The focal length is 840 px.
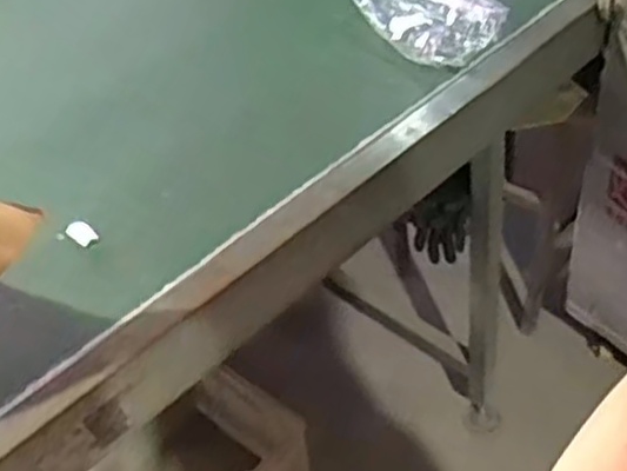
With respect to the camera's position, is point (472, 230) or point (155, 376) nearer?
point (155, 376)

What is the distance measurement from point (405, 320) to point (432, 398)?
0.236m

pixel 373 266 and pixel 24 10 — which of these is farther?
pixel 373 266

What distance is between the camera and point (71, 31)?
5.447ft

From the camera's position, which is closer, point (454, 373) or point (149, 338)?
point (149, 338)

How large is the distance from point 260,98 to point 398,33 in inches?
18.48

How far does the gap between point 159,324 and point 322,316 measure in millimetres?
1086

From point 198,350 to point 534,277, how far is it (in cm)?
124.1

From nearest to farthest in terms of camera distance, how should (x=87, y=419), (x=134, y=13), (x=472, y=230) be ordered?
(x=87, y=419) → (x=472, y=230) → (x=134, y=13)

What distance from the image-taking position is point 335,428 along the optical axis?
1736mm

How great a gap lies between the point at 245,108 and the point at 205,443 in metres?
0.775

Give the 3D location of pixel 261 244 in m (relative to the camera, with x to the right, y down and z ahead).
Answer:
(-0.061, 0.010, 0.992)

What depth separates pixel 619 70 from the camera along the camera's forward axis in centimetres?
136.7

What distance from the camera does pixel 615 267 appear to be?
5.327 ft

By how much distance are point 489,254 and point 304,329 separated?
0.582m

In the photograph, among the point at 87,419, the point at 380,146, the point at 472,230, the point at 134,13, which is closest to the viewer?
the point at 87,419

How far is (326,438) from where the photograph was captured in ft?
5.607

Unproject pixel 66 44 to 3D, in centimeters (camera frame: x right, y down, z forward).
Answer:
(-48.5, -37.5, 166.1)

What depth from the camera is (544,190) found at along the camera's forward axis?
1.627 meters

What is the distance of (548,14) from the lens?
131.4 centimetres

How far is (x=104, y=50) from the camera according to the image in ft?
5.454

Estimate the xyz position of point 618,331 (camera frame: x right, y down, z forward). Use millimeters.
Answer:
(624, 196, 1717)

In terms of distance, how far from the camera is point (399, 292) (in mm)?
1958
